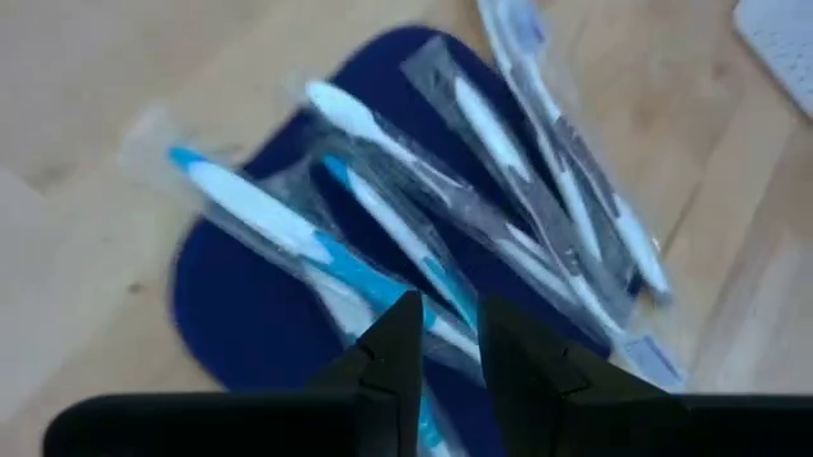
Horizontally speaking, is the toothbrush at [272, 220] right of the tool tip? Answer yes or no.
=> No
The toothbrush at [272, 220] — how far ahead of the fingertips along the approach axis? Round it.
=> About 5 cm
